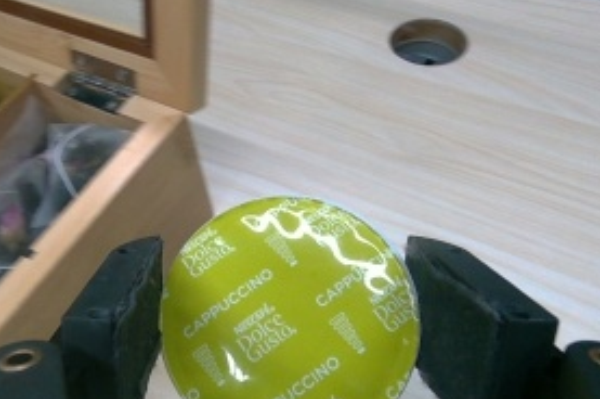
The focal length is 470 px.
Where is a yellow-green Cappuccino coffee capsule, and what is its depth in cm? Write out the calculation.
Pixel: (289, 315)
Edge pixels: (161, 325), (419, 325)
Apparent span = 419 - 161 = 258 px
Real span: about 4.6 cm
Distance from the camera = focal length * real span / apparent span = 470 * 4.6 / 258 = 8.4 cm
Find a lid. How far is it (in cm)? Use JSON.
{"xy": [81, 18], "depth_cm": 20.6}
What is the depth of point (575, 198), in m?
0.23
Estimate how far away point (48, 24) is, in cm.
21.1
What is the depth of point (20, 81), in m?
0.22
